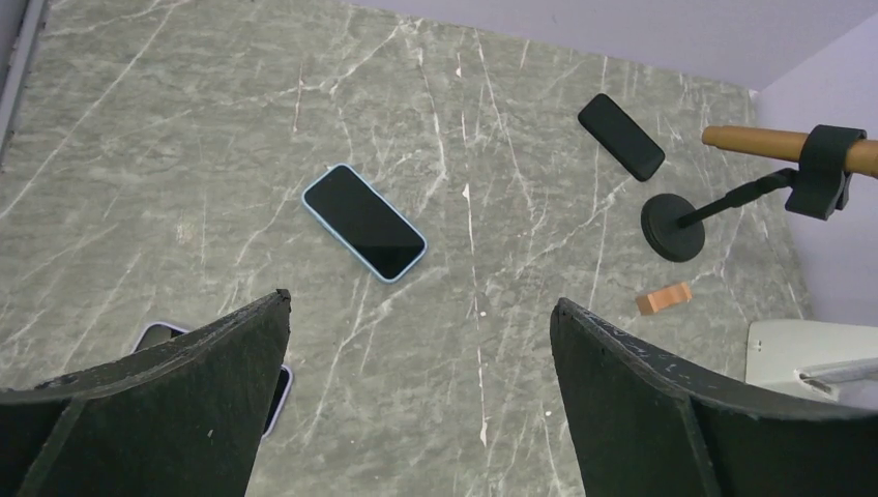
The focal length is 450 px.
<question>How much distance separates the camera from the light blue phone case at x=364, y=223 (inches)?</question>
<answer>Approximately 20.9 in.</answer>
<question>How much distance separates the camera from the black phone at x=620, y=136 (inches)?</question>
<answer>Approximately 27.6 in.</answer>
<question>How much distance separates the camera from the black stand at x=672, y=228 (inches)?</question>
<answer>Approximately 26.4 in.</answer>
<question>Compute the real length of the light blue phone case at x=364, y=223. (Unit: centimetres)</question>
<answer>Approximately 15.3 cm.</answer>
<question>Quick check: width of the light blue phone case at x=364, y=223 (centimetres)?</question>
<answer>Approximately 7.3 cm.</answer>
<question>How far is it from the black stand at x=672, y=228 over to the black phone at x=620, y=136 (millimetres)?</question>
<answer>Approximately 164 mm.</answer>
